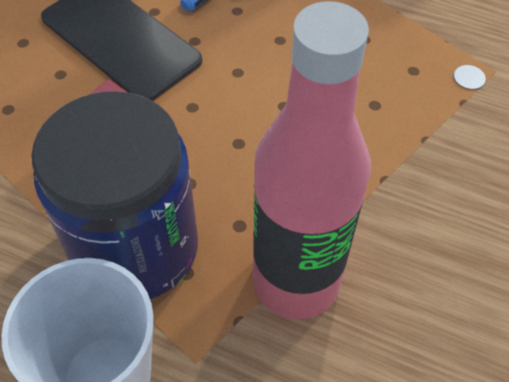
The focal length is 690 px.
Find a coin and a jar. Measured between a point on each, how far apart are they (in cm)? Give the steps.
Coin: at (469, 77), depth ≈ 56.8 cm
Jar: at (118, 186), depth ≈ 36.6 cm
Gap across the image ≈ 26.7 cm
Depth gap = 56.8 − 36.6 = 20.2 cm
Distance = √(gap across the image² + depth gap²) = √(26.7² + 20.2²) = 33.5 cm
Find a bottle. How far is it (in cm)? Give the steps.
Location: (312, 167)
Edge pixels: (255, 158), (370, 161)
Span in pixels = √((370 − 255)² + (161 − 158)²) = 115 px
Real span ≈ 5.8 cm
Depth = focal length × real span ÷ span in pixels = 690 × 5.8 ÷ 115 = 34.8 cm
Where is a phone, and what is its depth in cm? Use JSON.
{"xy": [124, 44], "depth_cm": 57.7}
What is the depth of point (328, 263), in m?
0.392
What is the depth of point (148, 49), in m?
0.573
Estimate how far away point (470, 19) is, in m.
0.608
